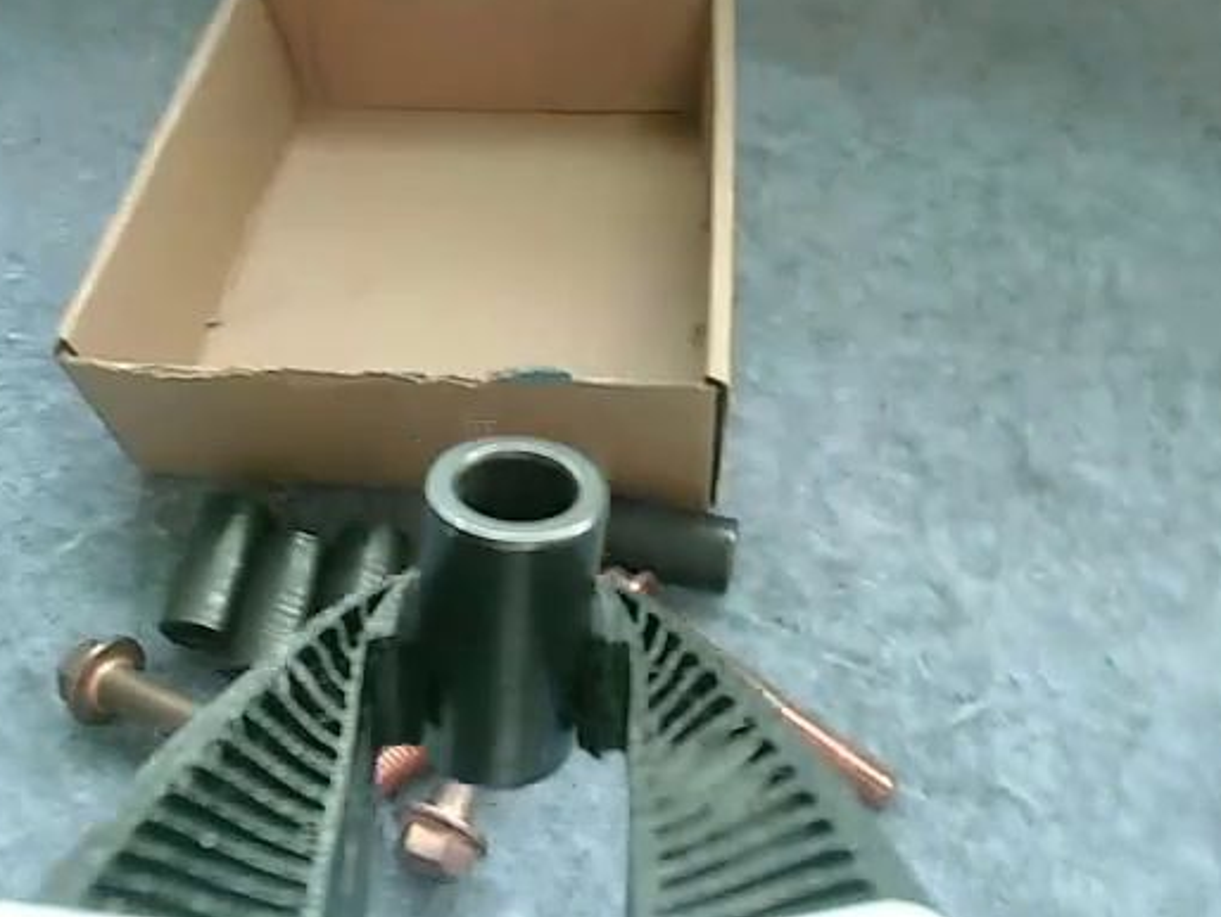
Q: After spinning the image a half circle, would the cardboard box at (426, 214) lie right or left of centre?
A: right
Q: Suppose the cardboard box at (426, 214) exactly fills one box and the bolt at (443, 844) exactly fills another. Which box holds the bolt at (443, 844), the bigger box or the smaller box?
A: the smaller box
Q: When sorting by increasing size, is it an error if the bolt at (443, 844) comes earlier than the cardboard box at (426, 214)?
A: no
Q: Viewed in portrait after an anticlockwise quarter-turn, does the cardboard box at (426, 214) lie toward the top or bottom?
A: bottom
